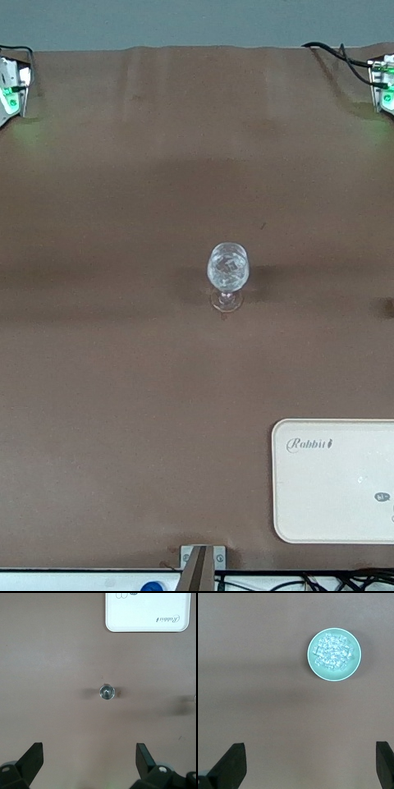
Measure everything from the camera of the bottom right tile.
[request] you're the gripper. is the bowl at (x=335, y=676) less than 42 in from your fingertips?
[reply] yes
